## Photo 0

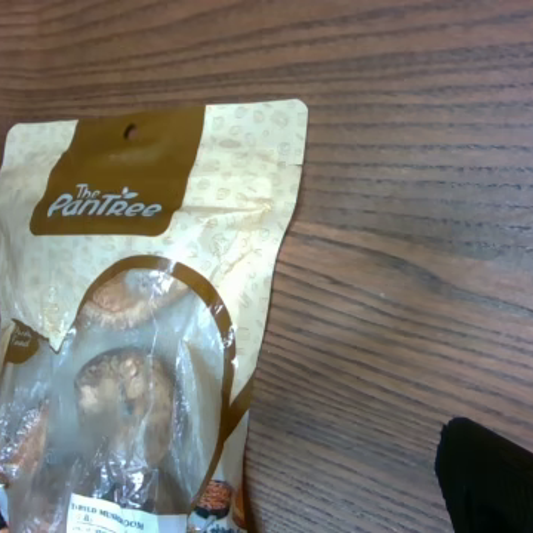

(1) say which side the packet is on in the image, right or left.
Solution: left
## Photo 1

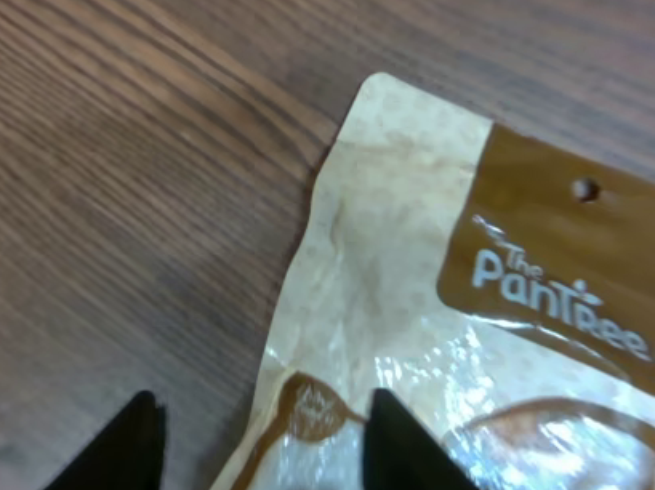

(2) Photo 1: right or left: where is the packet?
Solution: right
